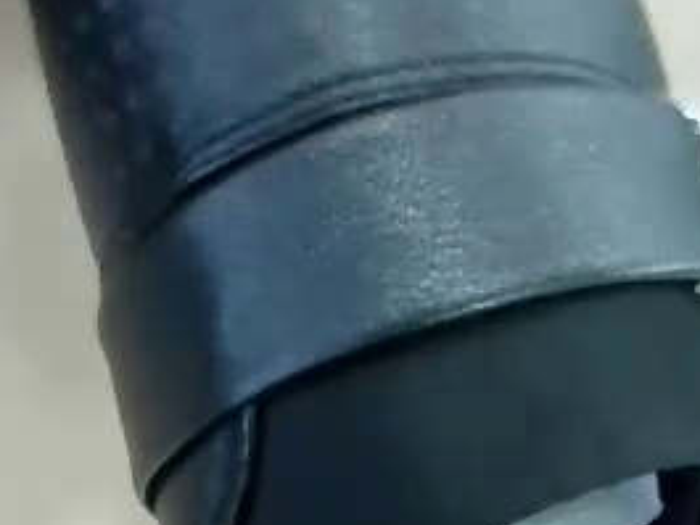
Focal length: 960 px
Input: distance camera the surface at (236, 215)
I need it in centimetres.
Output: 9.9cm
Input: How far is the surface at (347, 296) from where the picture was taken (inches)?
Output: 3.7in
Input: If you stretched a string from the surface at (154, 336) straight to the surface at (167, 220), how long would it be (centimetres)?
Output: 1.3cm
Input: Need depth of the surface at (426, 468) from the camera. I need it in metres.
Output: 0.091m
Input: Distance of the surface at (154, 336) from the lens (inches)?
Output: 4.1in
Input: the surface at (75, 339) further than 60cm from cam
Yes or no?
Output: no
